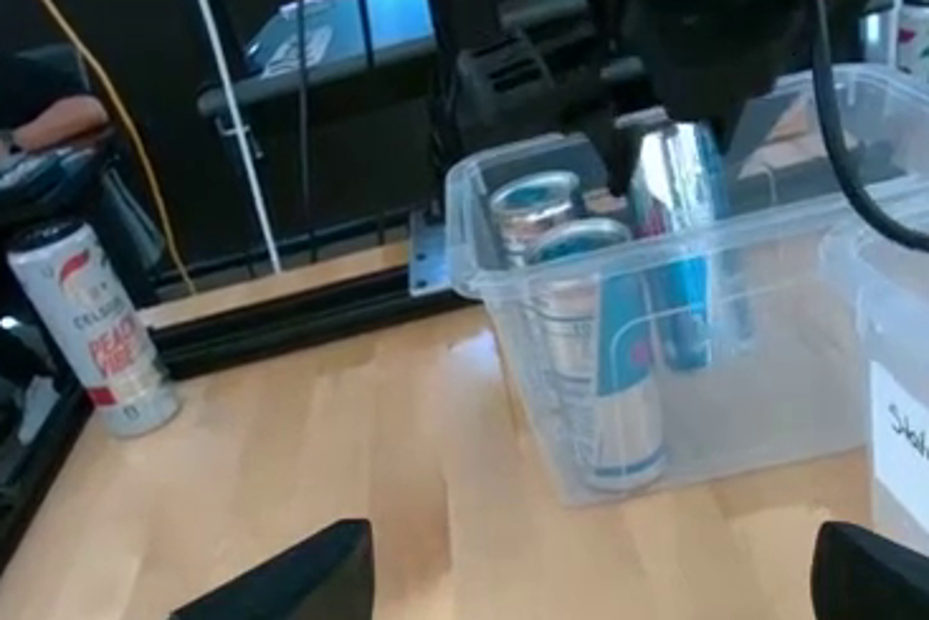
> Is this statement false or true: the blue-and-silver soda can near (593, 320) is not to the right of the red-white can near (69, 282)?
false
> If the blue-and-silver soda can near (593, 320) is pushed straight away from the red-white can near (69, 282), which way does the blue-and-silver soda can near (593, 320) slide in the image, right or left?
right
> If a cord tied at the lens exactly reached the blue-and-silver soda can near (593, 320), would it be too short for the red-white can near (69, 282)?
yes
